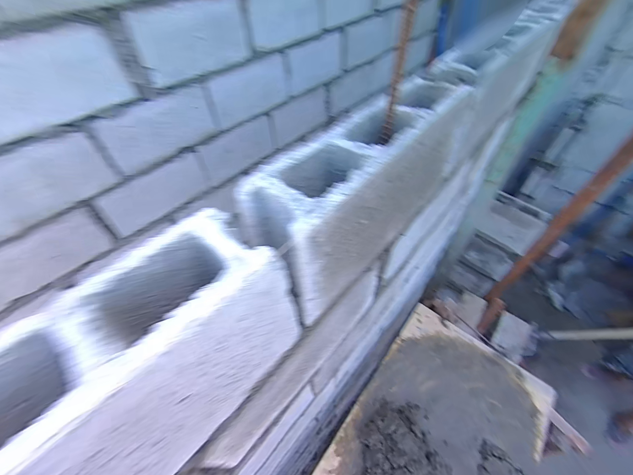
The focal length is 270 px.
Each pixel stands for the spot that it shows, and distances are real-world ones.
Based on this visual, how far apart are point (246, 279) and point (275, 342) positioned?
131 mm

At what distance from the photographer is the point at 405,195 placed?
1.397ft

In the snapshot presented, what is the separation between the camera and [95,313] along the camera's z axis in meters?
0.19

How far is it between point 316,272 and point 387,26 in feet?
6.21

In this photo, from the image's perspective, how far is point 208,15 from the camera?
0.94 meters

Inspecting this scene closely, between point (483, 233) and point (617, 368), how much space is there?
5.186 ft

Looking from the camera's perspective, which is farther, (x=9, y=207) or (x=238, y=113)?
(x=238, y=113)

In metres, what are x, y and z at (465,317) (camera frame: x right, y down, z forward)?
(0.653, 0.349, 1.193)

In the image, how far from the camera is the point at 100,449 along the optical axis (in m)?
0.18

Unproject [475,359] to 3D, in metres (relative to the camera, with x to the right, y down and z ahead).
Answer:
(0.616, 0.474, 1.056)

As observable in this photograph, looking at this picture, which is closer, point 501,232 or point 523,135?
point 523,135

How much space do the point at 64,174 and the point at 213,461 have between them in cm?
94.6

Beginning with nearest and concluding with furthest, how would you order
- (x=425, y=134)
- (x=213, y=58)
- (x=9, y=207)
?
1. (x=425, y=134)
2. (x=9, y=207)
3. (x=213, y=58)

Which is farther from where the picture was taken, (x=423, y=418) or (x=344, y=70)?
(x=344, y=70)

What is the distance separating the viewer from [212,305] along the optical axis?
0.20 meters

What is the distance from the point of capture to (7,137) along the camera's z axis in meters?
0.70

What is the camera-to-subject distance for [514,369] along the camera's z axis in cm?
101.6

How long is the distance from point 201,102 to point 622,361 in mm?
2813

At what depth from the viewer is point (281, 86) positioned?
1307 mm

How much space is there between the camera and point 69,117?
0.79 meters

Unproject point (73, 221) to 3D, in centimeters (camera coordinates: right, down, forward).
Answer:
(-84.7, -5.7, 94.9)

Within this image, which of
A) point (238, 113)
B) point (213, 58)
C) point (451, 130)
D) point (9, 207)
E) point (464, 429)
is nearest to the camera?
point (451, 130)

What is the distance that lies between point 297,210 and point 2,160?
3.131ft
